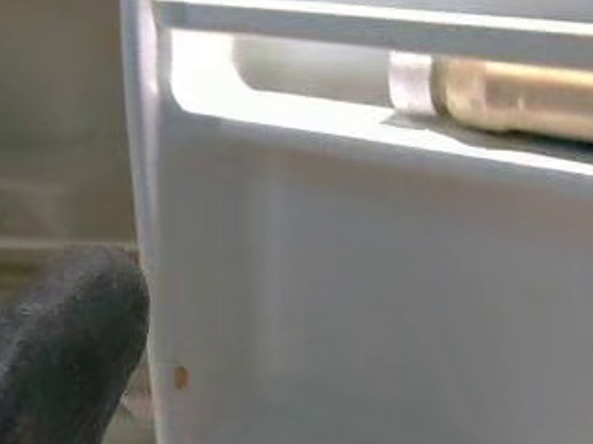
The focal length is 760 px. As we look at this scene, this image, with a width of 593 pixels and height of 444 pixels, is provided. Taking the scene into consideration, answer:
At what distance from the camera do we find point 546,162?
0.889 ft

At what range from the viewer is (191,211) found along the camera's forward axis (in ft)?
1.276

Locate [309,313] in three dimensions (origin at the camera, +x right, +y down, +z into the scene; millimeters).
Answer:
(7, 53, 439)

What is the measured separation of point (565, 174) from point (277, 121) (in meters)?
0.123

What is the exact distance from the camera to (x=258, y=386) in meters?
0.470

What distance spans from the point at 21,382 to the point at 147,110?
0.956 ft

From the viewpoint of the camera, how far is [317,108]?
337 mm

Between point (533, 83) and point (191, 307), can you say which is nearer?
point (533, 83)

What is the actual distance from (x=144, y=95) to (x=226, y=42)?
4.7 cm

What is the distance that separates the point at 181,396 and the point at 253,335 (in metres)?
0.062

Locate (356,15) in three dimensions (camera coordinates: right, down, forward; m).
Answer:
(0.023, -0.078, 0.294)

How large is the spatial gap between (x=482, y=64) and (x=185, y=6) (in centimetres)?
13.2

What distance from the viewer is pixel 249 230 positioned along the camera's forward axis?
1.418 ft

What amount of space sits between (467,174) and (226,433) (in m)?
0.239

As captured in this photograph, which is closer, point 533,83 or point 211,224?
point 533,83

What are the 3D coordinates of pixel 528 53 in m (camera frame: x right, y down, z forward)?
(0.080, -0.058, 0.265)

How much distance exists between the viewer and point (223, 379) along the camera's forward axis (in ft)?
1.476

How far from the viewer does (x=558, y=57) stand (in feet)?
0.852

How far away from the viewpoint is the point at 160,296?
0.391m

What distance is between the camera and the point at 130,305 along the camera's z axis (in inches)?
3.83
